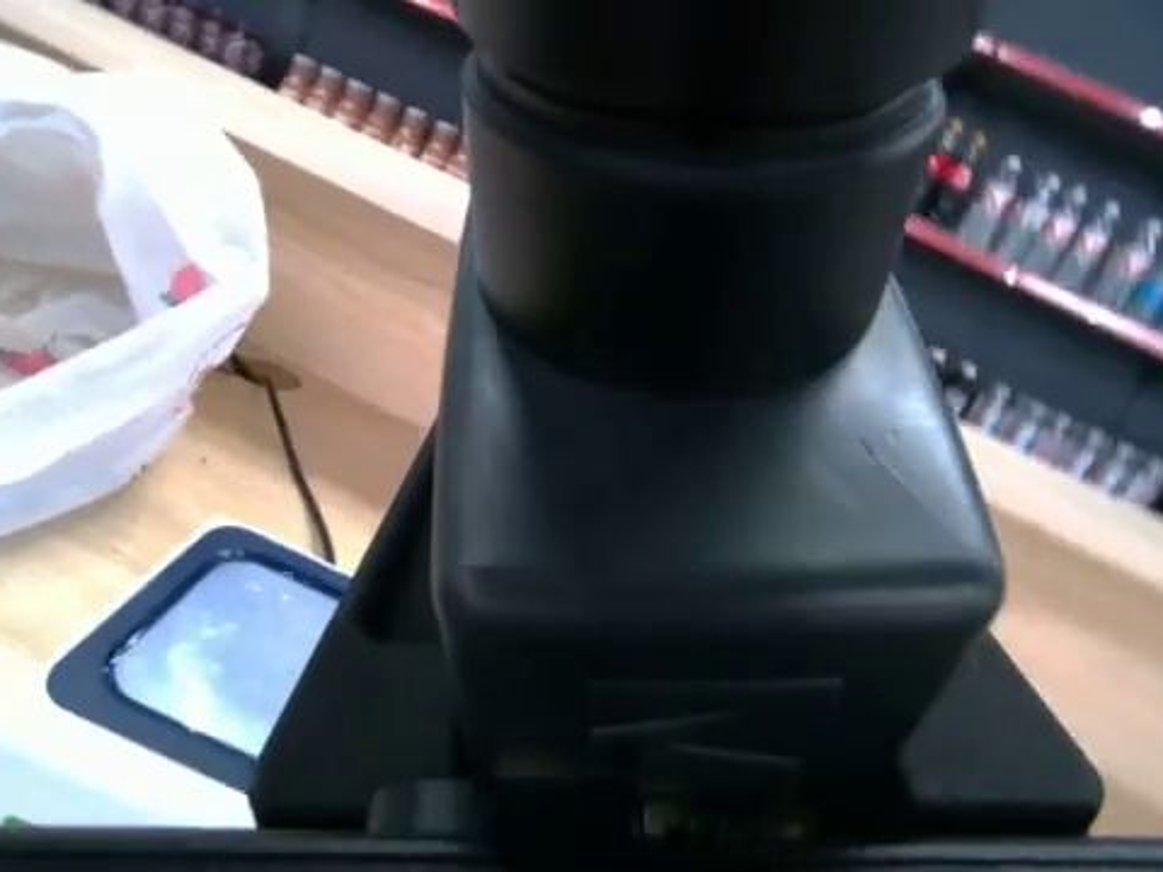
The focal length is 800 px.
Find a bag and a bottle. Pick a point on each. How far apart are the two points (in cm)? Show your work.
Bag: at (49, 173), depth ≈ 44.2 cm
Bottle: at (987, 214), depth ≈ 178.5 cm
Gap across the image ≈ 129.6 cm
Depth gap = 178.5 - 44.2 = 134.3 cm
Total distance = sqrt(gap across the image^2 + depth gap^2) = sqrt(129.6^2 + 134.3^2) = 186.6 cm
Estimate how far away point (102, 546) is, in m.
0.345
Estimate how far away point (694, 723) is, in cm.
6.1
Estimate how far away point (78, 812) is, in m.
0.187
